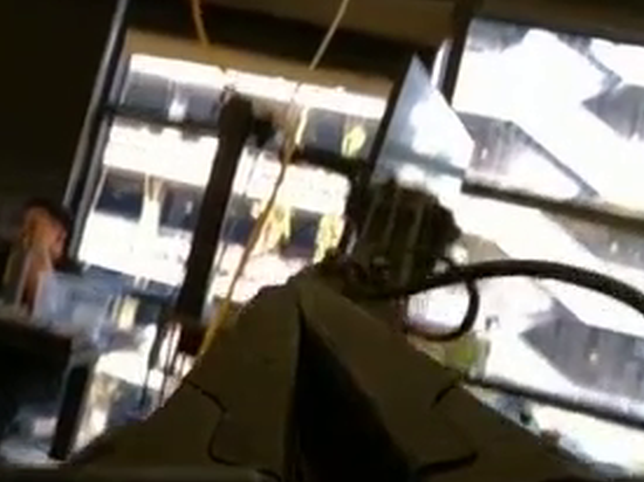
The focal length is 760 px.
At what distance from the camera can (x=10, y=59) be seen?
345.7 centimetres

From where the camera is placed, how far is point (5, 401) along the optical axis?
2.727m

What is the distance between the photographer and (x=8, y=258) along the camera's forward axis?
7.904ft

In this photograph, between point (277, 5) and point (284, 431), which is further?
point (277, 5)

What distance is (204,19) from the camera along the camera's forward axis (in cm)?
343.6

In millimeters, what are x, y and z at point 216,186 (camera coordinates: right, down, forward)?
(-183, -95, 1286)

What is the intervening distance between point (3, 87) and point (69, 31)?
0.425 meters

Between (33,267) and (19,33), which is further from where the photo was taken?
(19,33)

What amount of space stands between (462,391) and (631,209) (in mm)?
3509

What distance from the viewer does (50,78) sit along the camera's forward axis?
3.446 metres

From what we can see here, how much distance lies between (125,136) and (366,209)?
3043 mm

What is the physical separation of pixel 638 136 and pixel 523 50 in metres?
0.587

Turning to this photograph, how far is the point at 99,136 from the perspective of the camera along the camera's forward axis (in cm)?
344.9

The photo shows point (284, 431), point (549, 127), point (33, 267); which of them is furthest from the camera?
point (549, 127)

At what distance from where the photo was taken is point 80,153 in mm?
3434

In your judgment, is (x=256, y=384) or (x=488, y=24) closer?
(x=256, y=384)

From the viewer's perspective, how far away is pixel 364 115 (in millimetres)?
3398

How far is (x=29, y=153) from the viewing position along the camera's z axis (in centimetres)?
345.1

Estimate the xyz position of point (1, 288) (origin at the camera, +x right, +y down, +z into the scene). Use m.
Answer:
(-1.049, 0.161, 2.370)

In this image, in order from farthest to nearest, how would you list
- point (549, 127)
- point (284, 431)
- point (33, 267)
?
point (549, 127) → point (33, 267) → point (284, 431)

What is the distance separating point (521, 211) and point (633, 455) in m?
1.119

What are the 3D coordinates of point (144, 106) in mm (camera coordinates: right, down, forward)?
(-838, -631, 3445)
